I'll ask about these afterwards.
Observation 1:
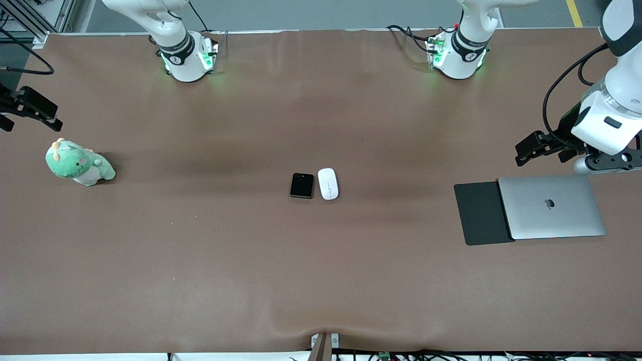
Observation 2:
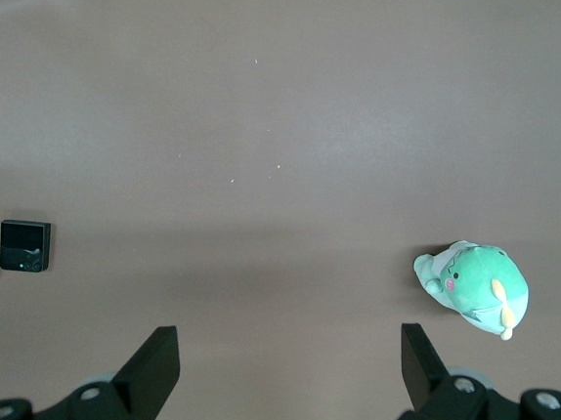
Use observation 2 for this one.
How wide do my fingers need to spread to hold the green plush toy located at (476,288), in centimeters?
10
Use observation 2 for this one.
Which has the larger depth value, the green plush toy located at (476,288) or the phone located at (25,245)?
phone
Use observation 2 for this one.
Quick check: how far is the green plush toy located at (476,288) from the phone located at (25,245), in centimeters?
71
